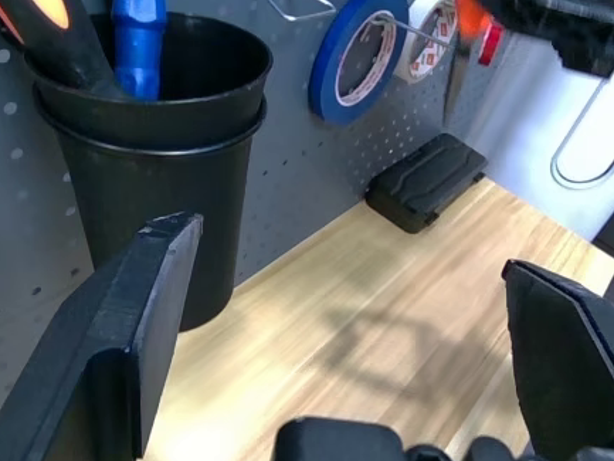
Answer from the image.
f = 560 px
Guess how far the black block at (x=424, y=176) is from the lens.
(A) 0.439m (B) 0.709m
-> B
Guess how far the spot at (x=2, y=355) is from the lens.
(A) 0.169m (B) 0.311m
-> B
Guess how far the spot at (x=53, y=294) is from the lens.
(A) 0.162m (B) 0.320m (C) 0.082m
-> B
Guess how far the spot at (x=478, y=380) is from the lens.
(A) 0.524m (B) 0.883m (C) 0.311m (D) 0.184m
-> A
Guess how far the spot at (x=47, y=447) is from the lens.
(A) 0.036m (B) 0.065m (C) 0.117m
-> B
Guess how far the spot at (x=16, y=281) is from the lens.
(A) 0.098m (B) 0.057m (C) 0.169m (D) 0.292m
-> D
